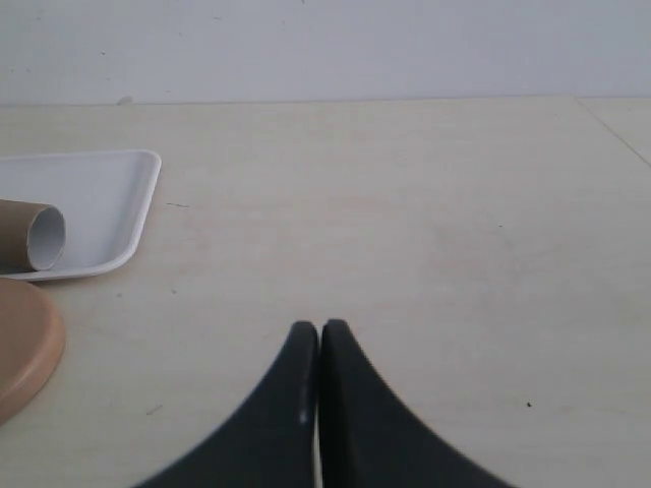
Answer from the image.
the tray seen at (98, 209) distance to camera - 0.473 m
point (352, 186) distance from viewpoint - 0.511 m
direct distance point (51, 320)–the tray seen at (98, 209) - 0.158 m
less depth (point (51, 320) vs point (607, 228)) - Point (51, 320)
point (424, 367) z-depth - 0.325 m
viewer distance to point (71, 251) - 0.423 m
